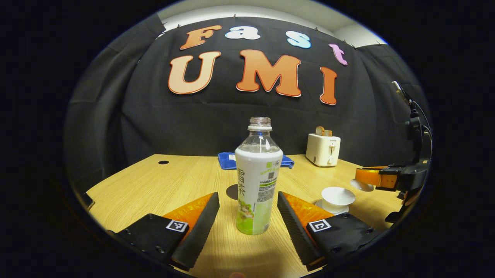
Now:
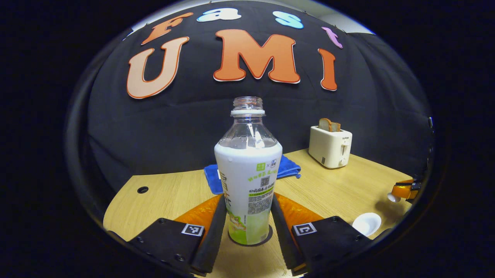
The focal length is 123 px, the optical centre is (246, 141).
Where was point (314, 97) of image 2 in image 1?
[313, 109]
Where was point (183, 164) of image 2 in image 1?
[202, 149]
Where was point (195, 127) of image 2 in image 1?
[217, 122]
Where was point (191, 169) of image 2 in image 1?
[207, 154]
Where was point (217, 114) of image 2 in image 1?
[236, 114]
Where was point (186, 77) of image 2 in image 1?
[217, 85]
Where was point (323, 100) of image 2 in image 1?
[321, 112]
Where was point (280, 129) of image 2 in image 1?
[282, 133]
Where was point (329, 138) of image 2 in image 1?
[319, 140]
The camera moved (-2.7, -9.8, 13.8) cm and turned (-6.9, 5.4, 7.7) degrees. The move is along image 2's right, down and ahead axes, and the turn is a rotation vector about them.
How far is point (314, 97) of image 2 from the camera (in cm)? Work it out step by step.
Same point in image 1: (313, 109)
Lens distortion: too large to triangulate
Estimated depth ≈ 46.9 cm
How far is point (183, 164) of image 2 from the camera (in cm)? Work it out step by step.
Same point in image 1: (202, 149)
Lens distortion: too large to triangulate
Estimated depth ≈ 46.2 cm
